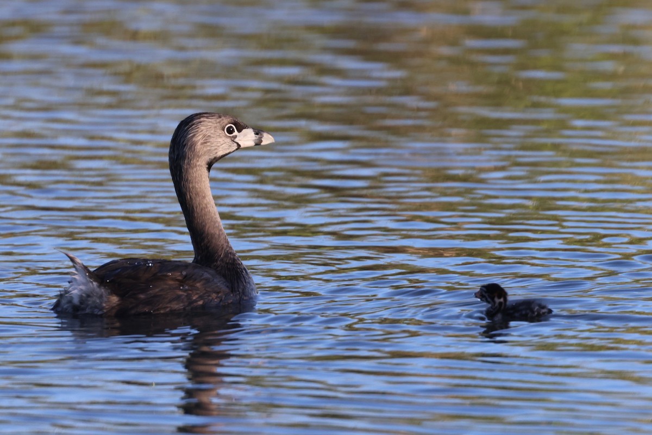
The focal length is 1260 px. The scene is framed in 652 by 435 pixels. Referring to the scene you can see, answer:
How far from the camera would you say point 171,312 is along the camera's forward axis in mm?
10680

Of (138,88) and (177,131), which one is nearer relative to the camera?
(177,131)

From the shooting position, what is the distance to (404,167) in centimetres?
1705

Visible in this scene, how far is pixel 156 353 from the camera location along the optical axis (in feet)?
30.8

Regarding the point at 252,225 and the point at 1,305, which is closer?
the point at 1,305

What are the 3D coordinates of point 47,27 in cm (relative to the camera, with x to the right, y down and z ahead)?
(-608, -415, 2742)

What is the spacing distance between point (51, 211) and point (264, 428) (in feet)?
25.3

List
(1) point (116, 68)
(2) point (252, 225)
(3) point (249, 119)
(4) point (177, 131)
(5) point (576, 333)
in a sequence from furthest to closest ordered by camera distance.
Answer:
(1) point (116, 68)
(3) point (249, 119)
(2) point (252, 225)
(4) point (177, 131)
(5) point (576, 333)

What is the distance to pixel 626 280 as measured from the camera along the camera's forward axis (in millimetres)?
11242

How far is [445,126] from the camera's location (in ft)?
63.2

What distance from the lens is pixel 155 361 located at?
360 inches

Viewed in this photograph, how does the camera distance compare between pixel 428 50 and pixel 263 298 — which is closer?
pixel 263 298

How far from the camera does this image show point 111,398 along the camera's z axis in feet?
27.2

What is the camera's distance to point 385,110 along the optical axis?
20.3 metres

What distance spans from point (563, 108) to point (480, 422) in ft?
43.6

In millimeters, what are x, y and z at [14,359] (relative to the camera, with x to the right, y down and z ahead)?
(-2264, 1034, 9141)

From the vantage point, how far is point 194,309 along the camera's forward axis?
35.5ft

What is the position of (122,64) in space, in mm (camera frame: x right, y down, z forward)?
(-3848, -2882, 23750)

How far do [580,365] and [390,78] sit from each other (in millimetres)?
14359

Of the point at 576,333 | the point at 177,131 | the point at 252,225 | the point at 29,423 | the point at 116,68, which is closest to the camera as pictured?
the point at 29,423

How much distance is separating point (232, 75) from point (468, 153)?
6489mm

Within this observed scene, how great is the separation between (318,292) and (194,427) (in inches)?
143

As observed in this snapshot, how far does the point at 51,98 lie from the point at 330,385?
45.5 feet
